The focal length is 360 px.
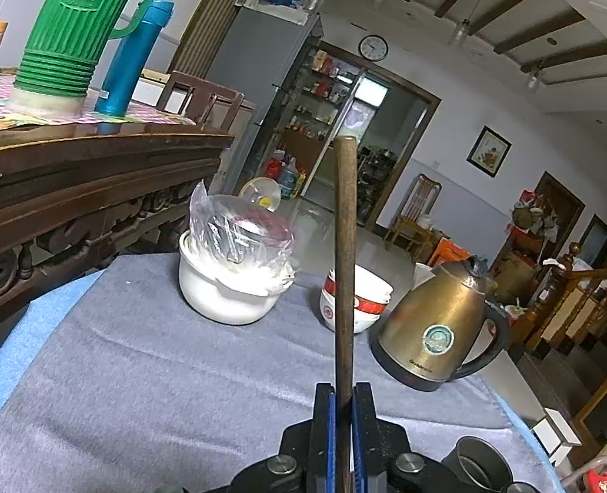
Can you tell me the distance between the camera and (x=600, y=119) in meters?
3.222

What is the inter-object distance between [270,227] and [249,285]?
83mm

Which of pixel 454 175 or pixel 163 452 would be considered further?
pixel 454 175

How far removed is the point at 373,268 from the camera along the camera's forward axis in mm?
3280

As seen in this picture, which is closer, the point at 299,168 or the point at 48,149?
the point at 48,149

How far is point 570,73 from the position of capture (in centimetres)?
264.3

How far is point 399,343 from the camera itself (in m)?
0.567

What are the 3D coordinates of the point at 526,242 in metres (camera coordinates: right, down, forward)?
(3.179, -0.154, 4.492)

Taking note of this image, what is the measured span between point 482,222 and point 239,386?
4892 millimetres

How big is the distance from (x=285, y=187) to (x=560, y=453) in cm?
378.8

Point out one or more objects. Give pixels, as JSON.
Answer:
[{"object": "brown chopstick", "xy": [345, 250]}]

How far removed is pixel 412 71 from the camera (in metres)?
4.122

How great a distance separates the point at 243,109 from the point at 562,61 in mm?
2973

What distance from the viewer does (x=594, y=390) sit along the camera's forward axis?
1.976m

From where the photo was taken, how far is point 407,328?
56.3cm

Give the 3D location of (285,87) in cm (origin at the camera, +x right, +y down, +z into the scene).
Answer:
(-17.2, -136.0, 287.0)

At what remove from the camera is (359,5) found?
3.888 metres

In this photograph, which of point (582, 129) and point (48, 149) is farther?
point (582, 129)
